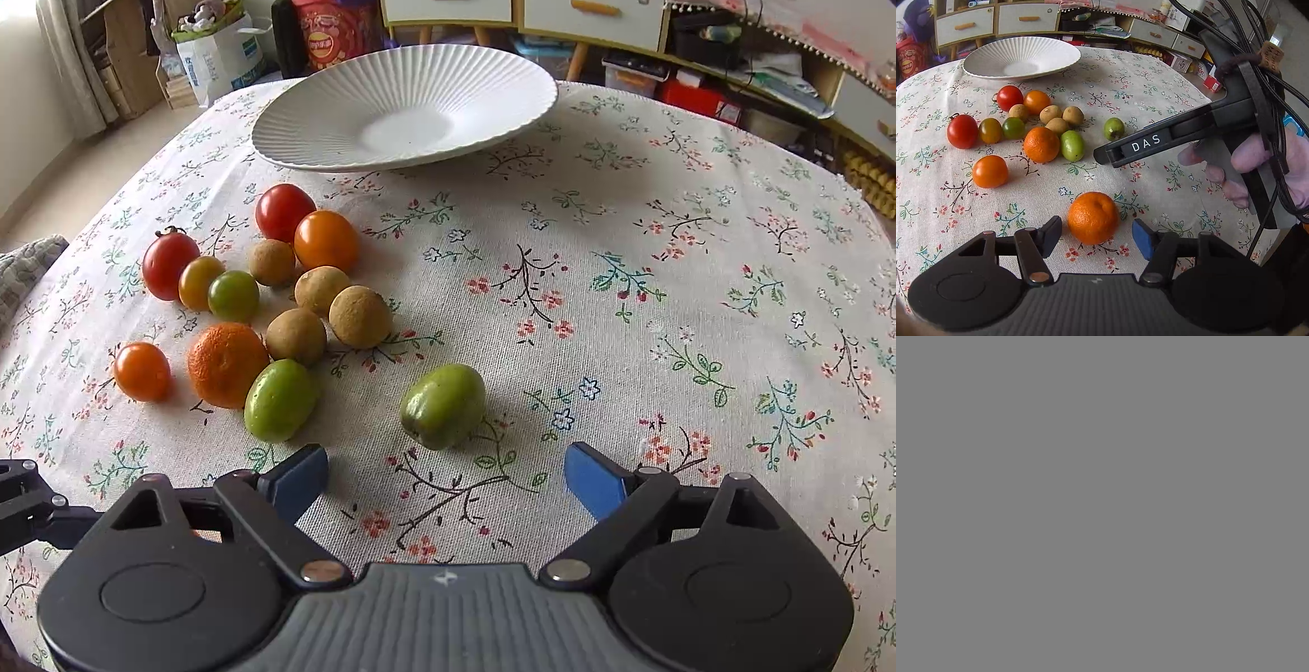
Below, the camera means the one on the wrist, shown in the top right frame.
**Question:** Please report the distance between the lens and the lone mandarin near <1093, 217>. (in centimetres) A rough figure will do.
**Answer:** 13 cm

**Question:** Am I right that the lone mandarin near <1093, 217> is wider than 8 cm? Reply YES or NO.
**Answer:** NO

